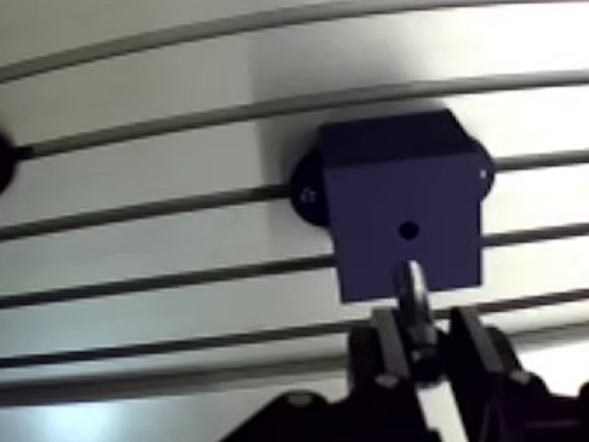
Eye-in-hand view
> In terms of depth, which comes first from the camera: the block seen at (409, 196) or the spot seen at (182, 406)?
The block.
> Tell me if the spot at (23, 106) is nearer to the camera than 24cm. Return a boolean.
False
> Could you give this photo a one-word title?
Insertion
> Looking at this photo, what's the depth of the spot at (340, 253) (centimeters)?
32.5cm.
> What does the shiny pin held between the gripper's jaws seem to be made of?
It seems to be made of shiny metal.
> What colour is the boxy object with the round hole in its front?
Dark purplish blue
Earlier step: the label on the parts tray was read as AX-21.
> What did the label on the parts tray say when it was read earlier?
AX-21
